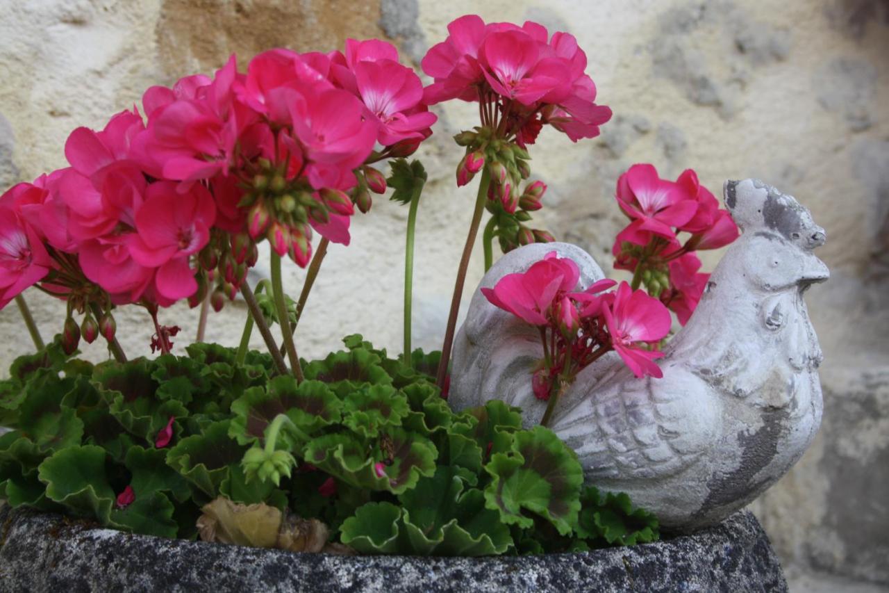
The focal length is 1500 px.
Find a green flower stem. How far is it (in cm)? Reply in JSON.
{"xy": [462, 277], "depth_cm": 93.8}
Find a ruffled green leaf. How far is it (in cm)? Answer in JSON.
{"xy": [364, 459], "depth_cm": 78.1}
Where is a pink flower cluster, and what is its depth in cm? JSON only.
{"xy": [517, 76], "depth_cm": 85.4}
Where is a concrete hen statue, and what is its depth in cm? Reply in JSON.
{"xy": [703, 368], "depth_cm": 82.4}
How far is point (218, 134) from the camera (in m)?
0.723
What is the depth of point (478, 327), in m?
0.910
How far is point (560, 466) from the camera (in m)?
0.813
